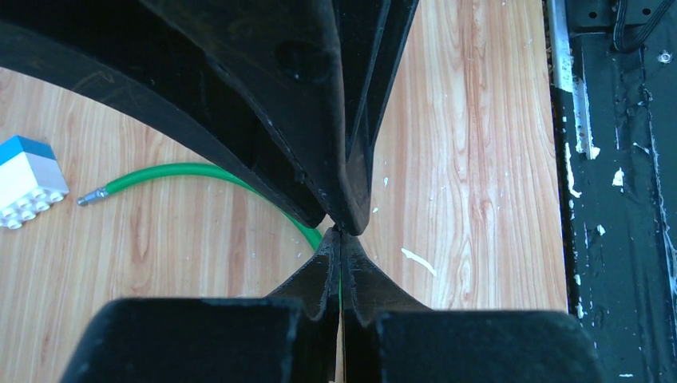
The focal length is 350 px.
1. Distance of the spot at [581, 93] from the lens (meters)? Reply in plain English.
The depth of the spot at [581, 93] is 0.284 meters.
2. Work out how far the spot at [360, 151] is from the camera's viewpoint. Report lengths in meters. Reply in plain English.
The spot at [360, 151] lies at roughly 0.097 meters from the camera.
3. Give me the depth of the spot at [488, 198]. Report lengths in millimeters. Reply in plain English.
The camera is separated from the spot at [488, 198] by 280 millimeters.
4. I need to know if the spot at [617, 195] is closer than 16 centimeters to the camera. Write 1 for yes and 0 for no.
0
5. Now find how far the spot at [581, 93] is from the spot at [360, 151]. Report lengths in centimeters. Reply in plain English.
The segment joining the spot at [360, 151] and the spot at [581, 93] has a length of 27.8 centimeters.
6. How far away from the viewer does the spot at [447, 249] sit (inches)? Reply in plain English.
Relative to the camera, the spot at [447, 249] sits at a depth of 10.9 inches.
